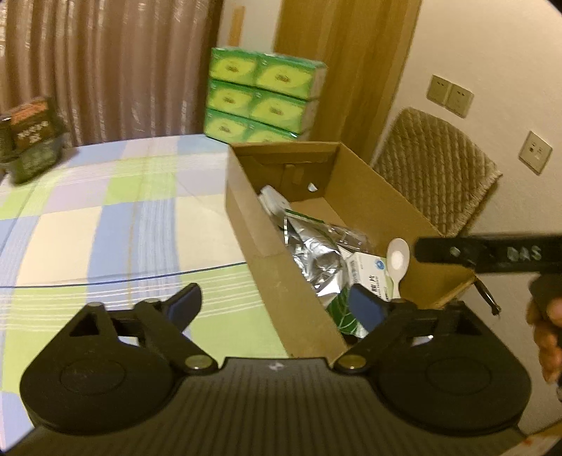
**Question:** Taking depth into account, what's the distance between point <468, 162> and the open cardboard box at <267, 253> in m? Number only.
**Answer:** 0.637

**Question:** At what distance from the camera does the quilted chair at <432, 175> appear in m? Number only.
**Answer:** 0.681

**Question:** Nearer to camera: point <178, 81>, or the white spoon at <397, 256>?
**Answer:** white spoon at <397, 256>

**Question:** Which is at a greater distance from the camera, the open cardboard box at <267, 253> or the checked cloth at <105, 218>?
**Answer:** checked cloth

